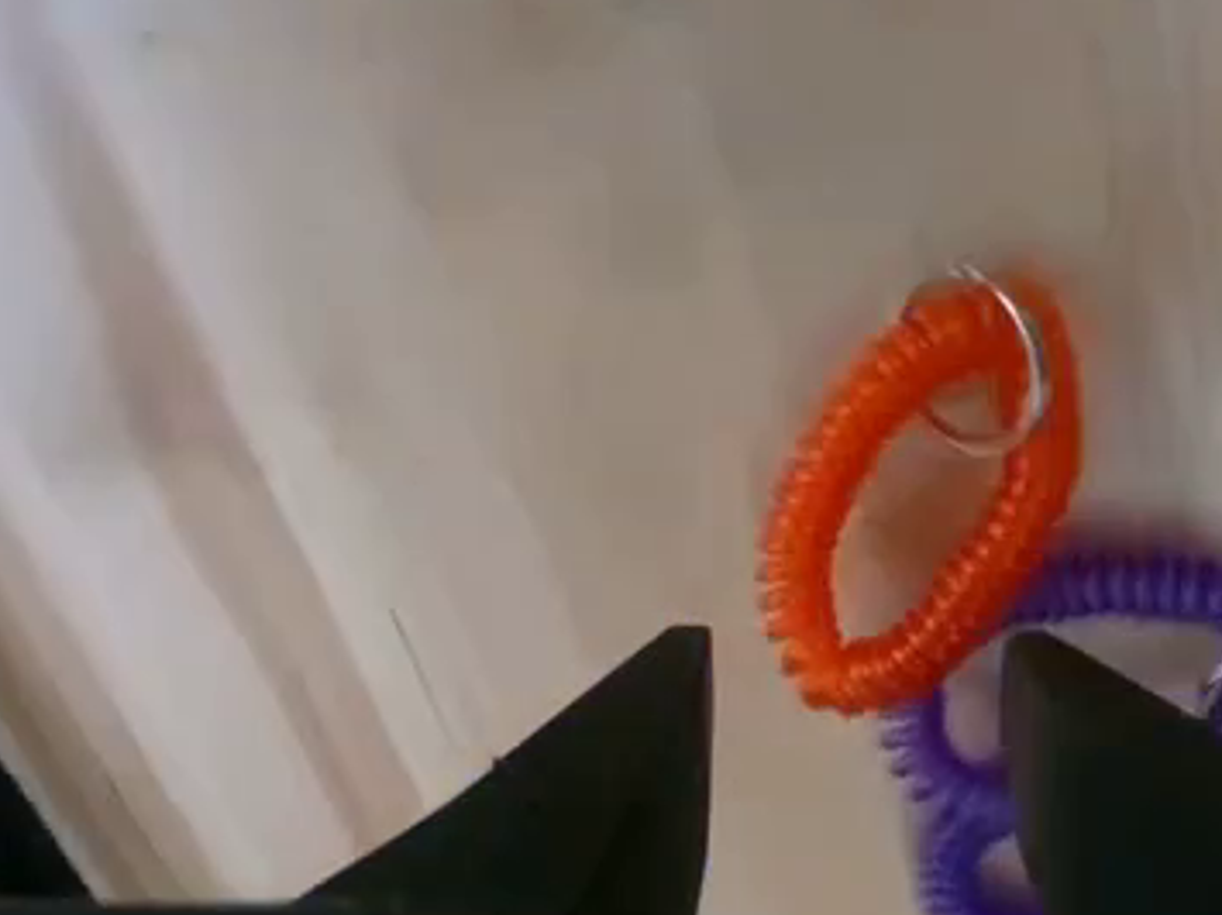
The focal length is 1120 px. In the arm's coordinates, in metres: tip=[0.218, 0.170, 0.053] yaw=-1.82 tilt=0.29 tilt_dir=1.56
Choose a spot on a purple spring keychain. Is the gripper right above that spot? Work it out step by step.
Purple spring keychain: at (1154, 586)
Spot straight below the gripper: (959, 480)
Error right in the picture ≈ 0.028 m
Error up in the picture ≈ -0.012 m
Picture right, in the arm's axes = (cos(yaw), sin(yaw)) = (cos(-1.82), sin(-1.82)) = (-0.247, -0.969)
Picture up, in the arm's axes = (-sin(yaw), cos(yaw)) = (0.969, -0.247)
Move = error right · picture right + error up · picture up = 0.028 · (-0.247, -0.969) + (-0.012) · (0.969, -0.247) = (-0.019, -0.024) m
Target = tip + move = (0.218, 0.170) + (-0.019, -0.024) = (0.199, 0.146) m
Length of the move = √((-0.019)² + (-0.024)²) = 0.031 m
Lined up (within 0.02 m)? 0.031 ≥ 0.02, so no
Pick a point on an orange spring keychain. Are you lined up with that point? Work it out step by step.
Orange spring keychain: at (913, 503)
Spot straight below the gripper: (959, 480)
Error right in the picture ≈ -0.007 m
Error up in the picture ≈ -0.005 m
Picture right, in the arm's axes = (cos(yaw), sin(yaw)) = (cos(-1.82), sin(-1.82)) = (-0.247, -0.969)
Picture up, in the arm's axes = (-sin(yaw), cos(yaw)) = (0.969, -0.247)
Move = error right · picture right + error up · picture up = -0.007 · (-0.247, -0.969) + (-0.005) · (0.969, -0.247) = (-0.003, 0.008) m
Target = tip + move = (0.218, 0.170) + (-0.003, 0.008) = (0.215, 0.178) m
Length of the move = √((-0.003)² + 0.008²) = 0.009 m
Lined up (within 0.02 m)? 0.009 < 0.02, so yes
